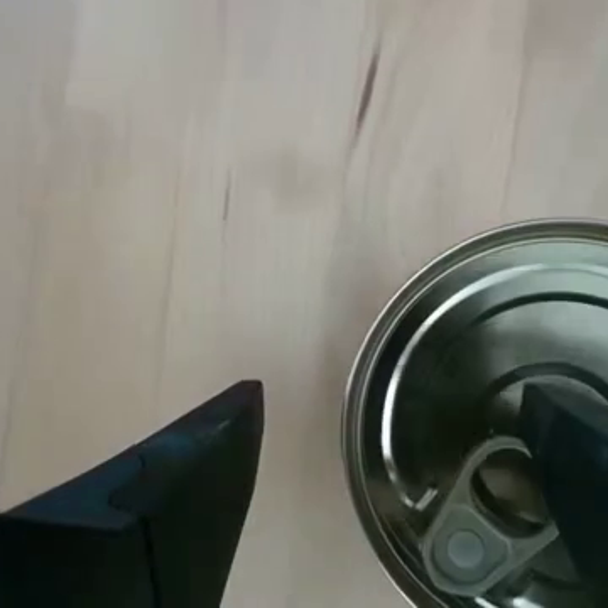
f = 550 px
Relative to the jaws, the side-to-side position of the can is 0.042 m right.
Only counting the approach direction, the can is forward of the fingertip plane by 0.013 m.
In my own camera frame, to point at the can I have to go up.
